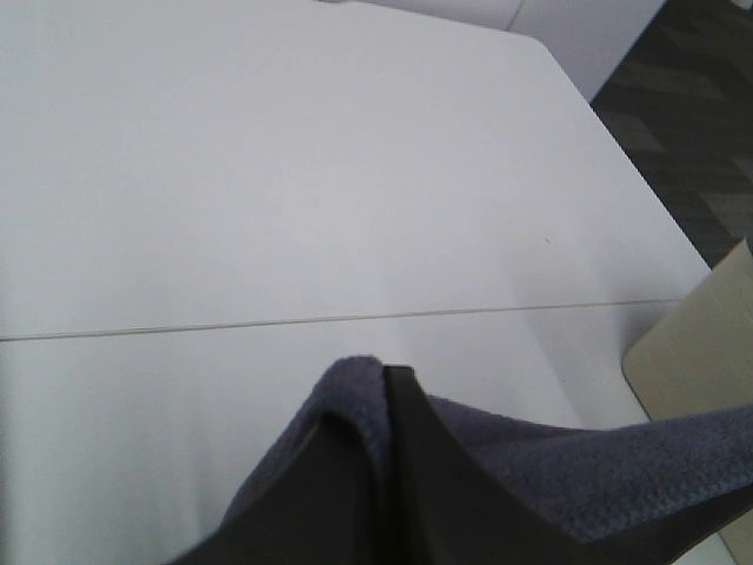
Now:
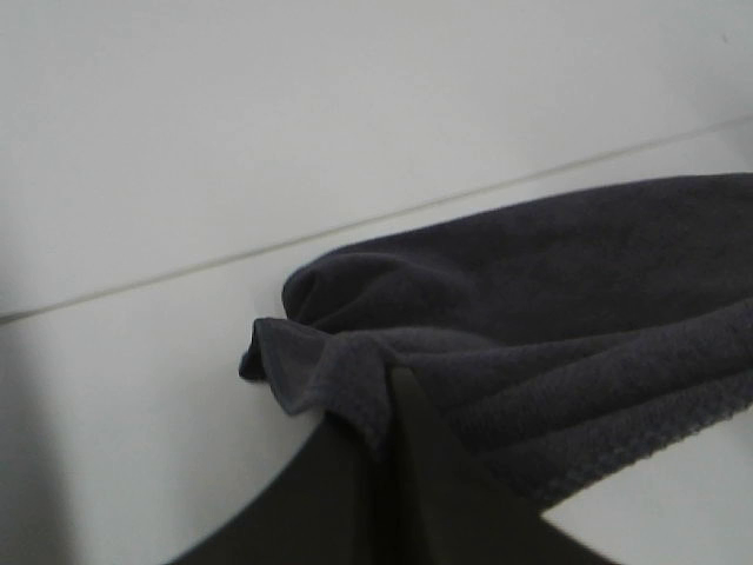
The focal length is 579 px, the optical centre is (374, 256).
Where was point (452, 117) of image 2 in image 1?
[350, 251]
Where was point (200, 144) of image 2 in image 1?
[156, 224]
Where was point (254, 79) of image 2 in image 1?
[209, 181]
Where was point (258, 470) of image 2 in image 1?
[149, 487]
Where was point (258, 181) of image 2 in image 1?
[195, 266]
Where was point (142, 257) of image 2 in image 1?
[92, 306]
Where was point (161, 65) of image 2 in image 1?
[137, 149]
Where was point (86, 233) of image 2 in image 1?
[50, 277]
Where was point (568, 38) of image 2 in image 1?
[446, 211]
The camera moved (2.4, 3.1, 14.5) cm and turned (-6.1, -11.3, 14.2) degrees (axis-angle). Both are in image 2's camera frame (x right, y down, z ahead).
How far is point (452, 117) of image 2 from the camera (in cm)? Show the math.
In image 1: (350, 251)
Lens distortion: small
Without the rotation = (350, 251) rotated by (6.1, 11.3, -14.2) degrees = (456, 181)
Shift in y = 181 - 117 = 64 px
Pixels from centre = 181 - 256 = -75 px
Depth = (focal length · move down - pixels from centre · move ahead) / shift = (579 · 3.1 - (-75) · 14.5) / 64 = (1794.9 - (-1087.5)) / 64 = 2882.4 / 64 = 45.0 cm
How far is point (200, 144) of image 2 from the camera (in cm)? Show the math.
In image 1: (156, 224)
Lens distortion: small
Without the rotation = (156, 224) rotated by (6.1, 11.3, -14.2) degrees = (268, 204)
Shift in x = 268 - 200 = 68 px
Pixels from centre = 268 - 374 = -106 px
Depth = (focal length · move right - pixels from centre · move ahead) / shift = (579 · 2.4 - (-106) · 14.5) / 68 = (1389.6 - (-1537)) / 68 = 2926.6 / 68 = 43.0 cm
